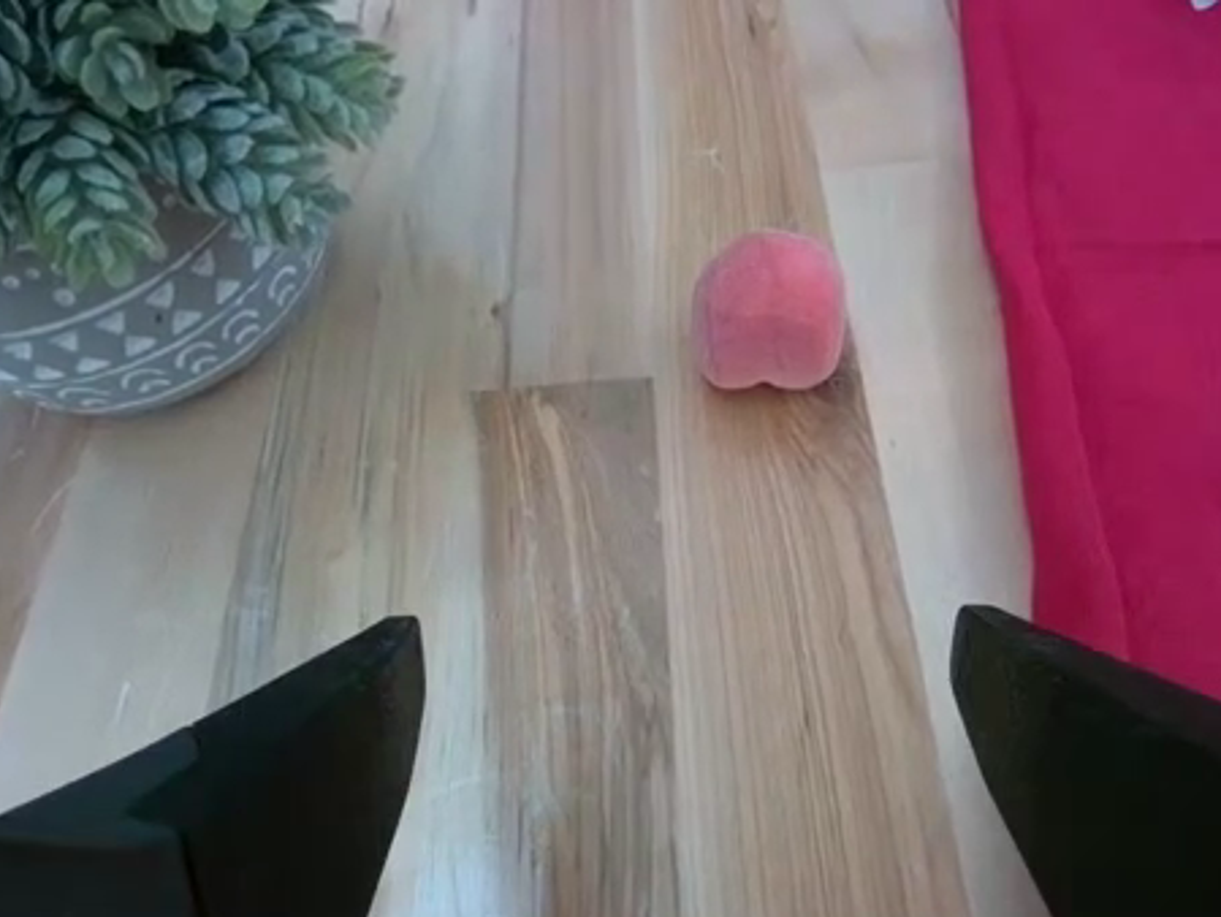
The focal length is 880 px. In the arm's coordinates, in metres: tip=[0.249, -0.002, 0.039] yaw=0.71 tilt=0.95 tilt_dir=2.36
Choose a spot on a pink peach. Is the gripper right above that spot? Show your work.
Pink peach: at (771, 307)
Spot straight below the gripper: (694, 764)
Gap right in the picture ≈ 0.020 m
Gap up in the picture ≈ 0.080 m
Picture right, in the arm's axes = (cos(yaw), sin(yaw)) = (cos(0.71), sin(0.71)) = (0.758, 0.652)
Picture up, in the arm's axes = (-sin(yaw), cos(yaw)) = (-0.652, 0.758)
Move = gap right · picture right + gap up · picture up = 0.020 · (0.758, 0.652) + 0.080 · (-0.652, 0.758) = (-0.037, 0.074) m
Goal = tip + move = (0.249, -0.002) + (-0.037, 0.074) = (0.212, 0.072) m
Length of the move = √((-0.037)² + 0.074²) = 0.083 m
Lined up (within 0.02 m)? 0.083 ≥ 0.02, so no
